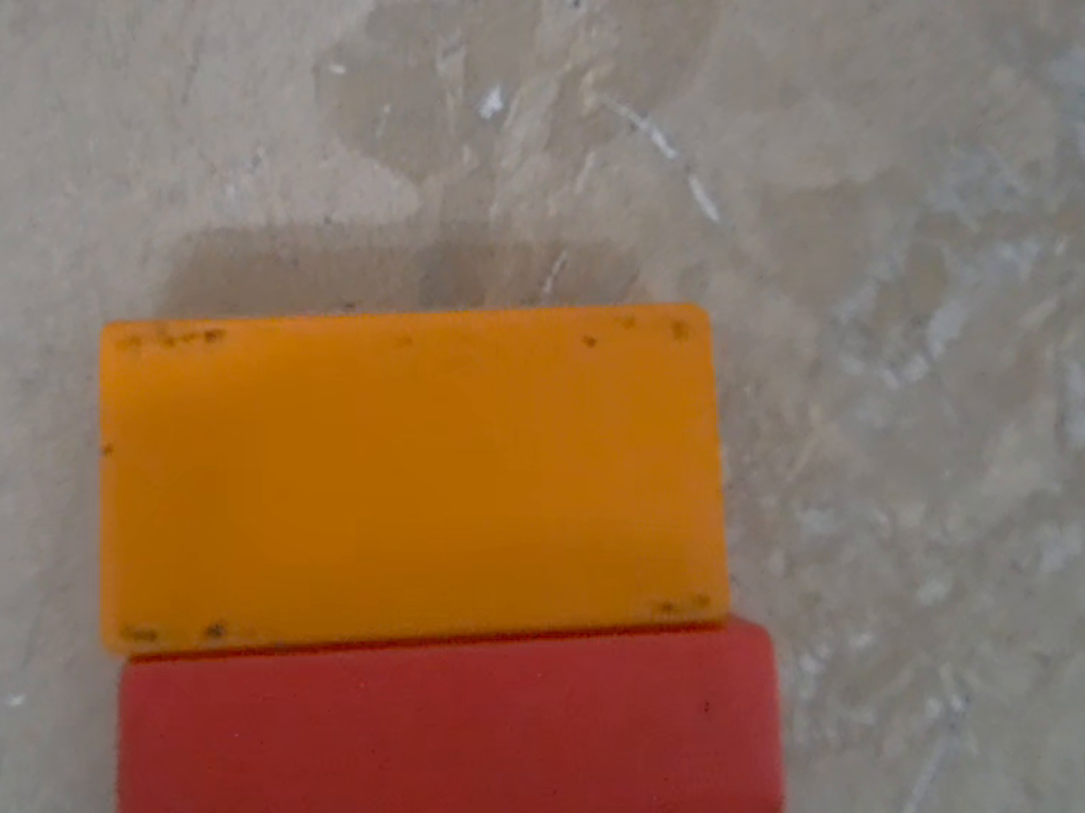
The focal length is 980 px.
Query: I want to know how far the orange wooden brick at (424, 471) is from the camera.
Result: I'd estimate 3.6 inches.
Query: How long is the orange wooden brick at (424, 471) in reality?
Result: Maybe 2.3 inches.
